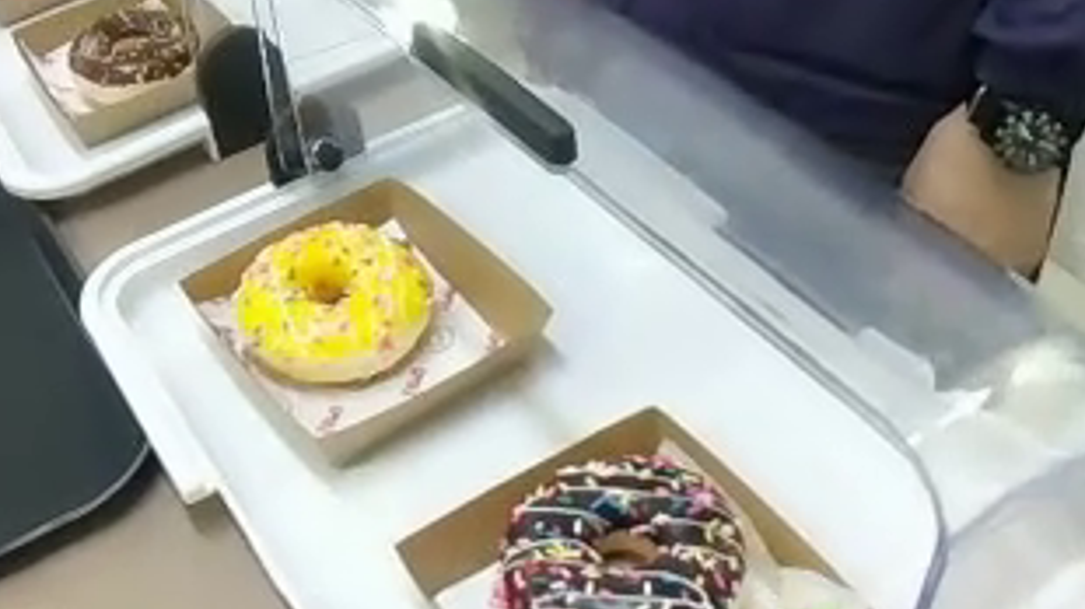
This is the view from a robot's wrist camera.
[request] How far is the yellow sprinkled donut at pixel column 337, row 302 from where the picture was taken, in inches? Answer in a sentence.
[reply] Its depth is about 23.7in.
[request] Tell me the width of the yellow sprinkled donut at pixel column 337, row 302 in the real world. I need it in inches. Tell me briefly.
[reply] About 3.6in.
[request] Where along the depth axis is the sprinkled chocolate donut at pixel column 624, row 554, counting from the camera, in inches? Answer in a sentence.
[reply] Its depth is about 18.3in.
